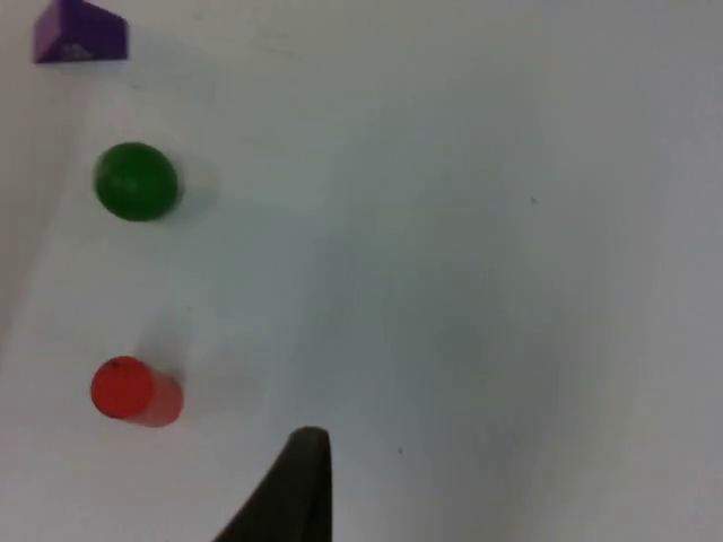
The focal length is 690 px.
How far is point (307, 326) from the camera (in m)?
0.392
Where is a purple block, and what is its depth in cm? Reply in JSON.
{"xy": [76, 31], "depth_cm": 40.7}
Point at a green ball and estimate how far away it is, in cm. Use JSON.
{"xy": [137, 180], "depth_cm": 37.4}
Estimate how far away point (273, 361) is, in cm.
38.6
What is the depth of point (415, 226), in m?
0.412
